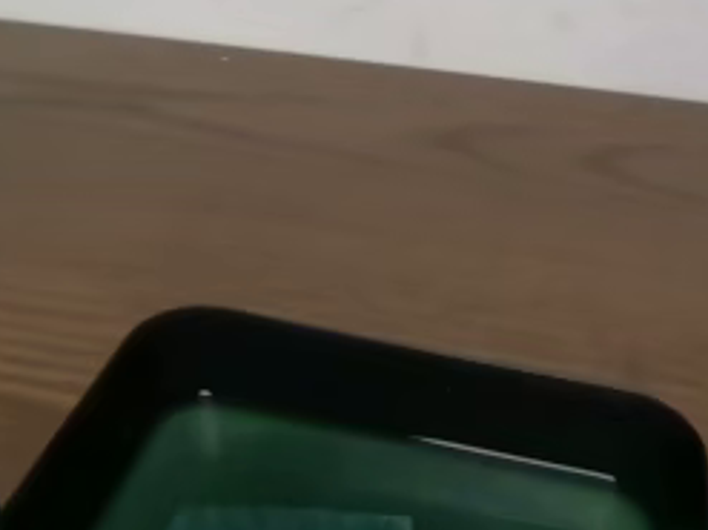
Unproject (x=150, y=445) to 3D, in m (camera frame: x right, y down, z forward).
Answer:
(-0.069, 0.061, 0.323)

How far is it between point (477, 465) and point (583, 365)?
0.245 feet

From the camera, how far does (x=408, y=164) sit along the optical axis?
0.497 metres

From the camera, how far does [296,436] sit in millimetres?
331

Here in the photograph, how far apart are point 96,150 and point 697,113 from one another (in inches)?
14.12

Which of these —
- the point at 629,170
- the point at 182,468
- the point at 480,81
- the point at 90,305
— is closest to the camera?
the point at 182,468

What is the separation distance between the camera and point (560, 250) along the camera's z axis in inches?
17.16

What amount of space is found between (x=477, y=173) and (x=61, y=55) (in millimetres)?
285

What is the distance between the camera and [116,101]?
0.544m

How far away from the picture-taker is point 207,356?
0.331m

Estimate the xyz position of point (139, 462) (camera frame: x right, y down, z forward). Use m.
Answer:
(-0.071, 0.065, 0.318)

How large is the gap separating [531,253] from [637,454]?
14.6 cm

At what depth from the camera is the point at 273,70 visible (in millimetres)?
589

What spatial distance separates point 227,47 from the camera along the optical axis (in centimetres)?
61.7

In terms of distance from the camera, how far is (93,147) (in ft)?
1.630

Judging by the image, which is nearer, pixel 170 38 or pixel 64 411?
pixel 64 411

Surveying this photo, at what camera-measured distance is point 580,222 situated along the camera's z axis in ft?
1.503

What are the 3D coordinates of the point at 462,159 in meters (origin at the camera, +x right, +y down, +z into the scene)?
(0.060, -0.059, 0.506)

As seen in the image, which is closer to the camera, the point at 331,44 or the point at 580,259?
the point at 580,259

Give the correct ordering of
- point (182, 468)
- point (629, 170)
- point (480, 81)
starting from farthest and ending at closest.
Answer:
point (480, 81)
point (629, 170)
point (182, 468)

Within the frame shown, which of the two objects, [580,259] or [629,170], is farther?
[629,170]

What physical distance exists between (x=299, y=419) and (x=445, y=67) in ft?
1.062

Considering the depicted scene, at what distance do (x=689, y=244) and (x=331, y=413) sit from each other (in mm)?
214
